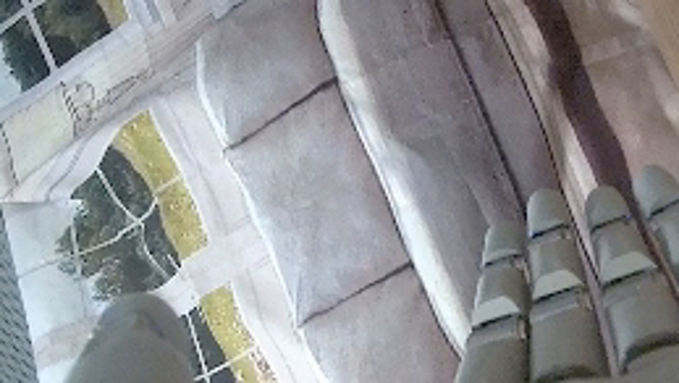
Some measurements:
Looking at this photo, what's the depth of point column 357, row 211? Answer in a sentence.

Measured from the camera, point column 357, row 211 is 606 mm away.

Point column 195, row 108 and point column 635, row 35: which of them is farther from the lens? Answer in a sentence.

Given point column 195, row 108 and point column 635, row 35, the farther one from the lens is point column 195, row 108.

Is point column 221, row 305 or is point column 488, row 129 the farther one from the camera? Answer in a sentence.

Out of point column 221, row 305 and point column 488, row 129, the one further from the camera is point column 221, row 305.

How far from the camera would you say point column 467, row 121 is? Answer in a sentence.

The camera is separated from point column 467, row 121 by 569 mm.

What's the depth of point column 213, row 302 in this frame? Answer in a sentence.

Relative to the camera, point column 213, row 302 sits at a depth of 699 mm.

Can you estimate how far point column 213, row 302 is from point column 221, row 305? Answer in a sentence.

The Euclidean distance from point column 221, row 305 to point column 213, row 302 measures 10 mm.

